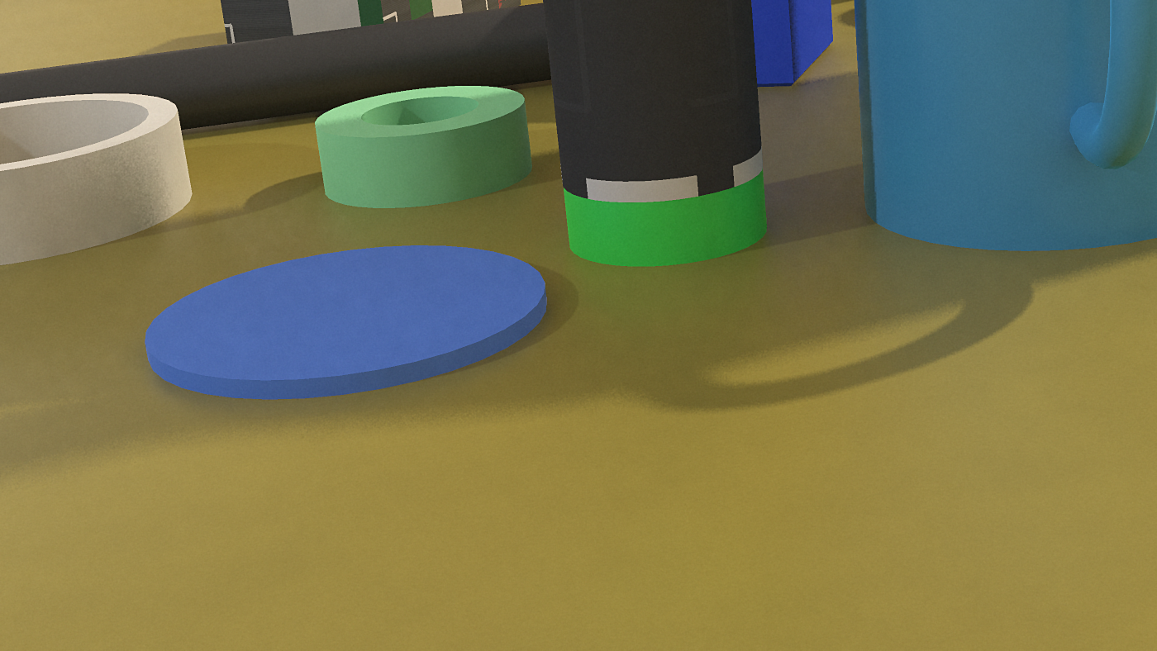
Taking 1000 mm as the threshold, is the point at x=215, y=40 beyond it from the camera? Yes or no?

No.

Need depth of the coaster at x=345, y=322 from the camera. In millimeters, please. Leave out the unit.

398

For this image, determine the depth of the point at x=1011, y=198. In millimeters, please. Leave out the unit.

407

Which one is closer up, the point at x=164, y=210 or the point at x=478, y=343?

point at x=478, y=343

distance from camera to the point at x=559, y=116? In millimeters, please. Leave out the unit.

430

